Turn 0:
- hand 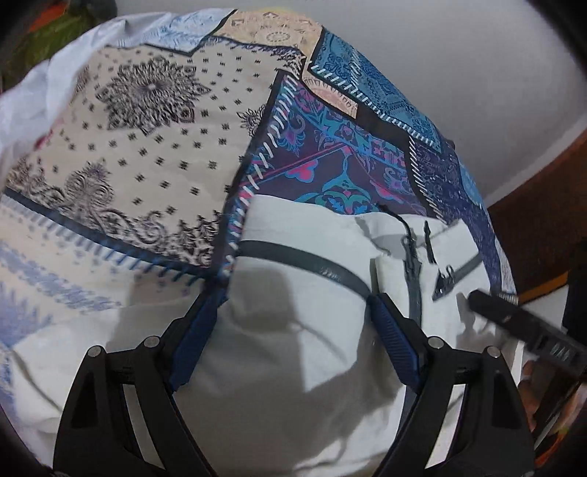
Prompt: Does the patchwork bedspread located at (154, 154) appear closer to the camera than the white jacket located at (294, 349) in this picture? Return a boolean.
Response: false

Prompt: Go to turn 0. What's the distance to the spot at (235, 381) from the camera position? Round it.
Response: 3 in

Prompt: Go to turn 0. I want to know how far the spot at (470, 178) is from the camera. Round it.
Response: 13 in

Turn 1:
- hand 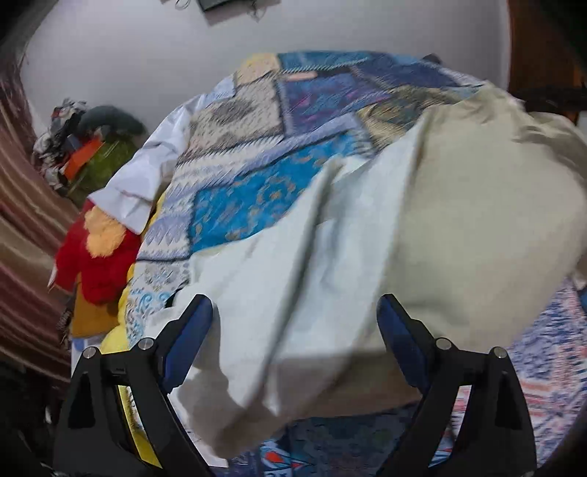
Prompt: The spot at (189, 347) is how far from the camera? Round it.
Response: 3 in

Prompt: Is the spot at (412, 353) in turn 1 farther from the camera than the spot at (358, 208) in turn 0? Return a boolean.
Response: false

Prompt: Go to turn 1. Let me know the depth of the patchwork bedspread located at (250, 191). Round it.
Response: 12 in

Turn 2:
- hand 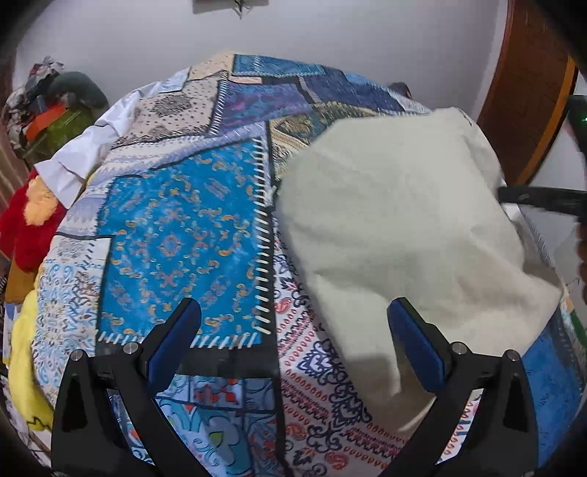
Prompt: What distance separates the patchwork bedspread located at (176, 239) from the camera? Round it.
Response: 10 in

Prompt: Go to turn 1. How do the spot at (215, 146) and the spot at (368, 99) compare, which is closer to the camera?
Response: the spot at (368, 99)

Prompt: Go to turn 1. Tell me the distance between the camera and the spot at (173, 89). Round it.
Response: 41 in

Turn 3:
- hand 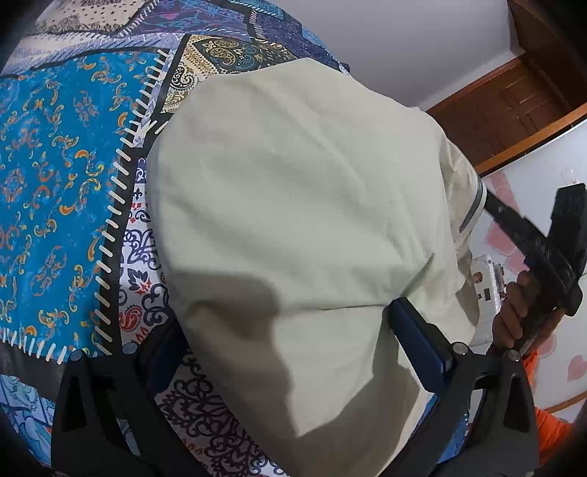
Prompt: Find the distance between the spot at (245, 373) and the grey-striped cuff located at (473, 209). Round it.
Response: 8 in

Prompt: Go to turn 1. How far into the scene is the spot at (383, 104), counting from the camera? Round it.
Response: 10 in

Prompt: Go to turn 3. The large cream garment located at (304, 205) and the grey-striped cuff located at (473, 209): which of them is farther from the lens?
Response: the grey-striped cuff

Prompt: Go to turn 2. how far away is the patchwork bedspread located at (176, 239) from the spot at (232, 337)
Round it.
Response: 6 in

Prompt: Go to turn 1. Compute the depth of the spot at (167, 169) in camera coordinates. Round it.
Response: 17 in

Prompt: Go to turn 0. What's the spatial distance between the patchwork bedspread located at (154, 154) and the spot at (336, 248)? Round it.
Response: 6 in

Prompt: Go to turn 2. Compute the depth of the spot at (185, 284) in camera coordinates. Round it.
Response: 9 in

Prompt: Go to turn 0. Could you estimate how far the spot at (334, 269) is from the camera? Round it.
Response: 4 in

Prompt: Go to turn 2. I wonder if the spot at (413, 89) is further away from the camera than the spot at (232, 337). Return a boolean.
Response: true

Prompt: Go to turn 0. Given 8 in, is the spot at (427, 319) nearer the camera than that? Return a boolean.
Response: true

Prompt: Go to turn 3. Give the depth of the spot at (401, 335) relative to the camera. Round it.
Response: 4 in

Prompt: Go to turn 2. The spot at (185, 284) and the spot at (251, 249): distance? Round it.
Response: 4 in

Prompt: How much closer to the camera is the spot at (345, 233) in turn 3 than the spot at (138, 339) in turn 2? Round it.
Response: 4 in

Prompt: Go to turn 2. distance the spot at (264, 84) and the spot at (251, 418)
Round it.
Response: 25 in

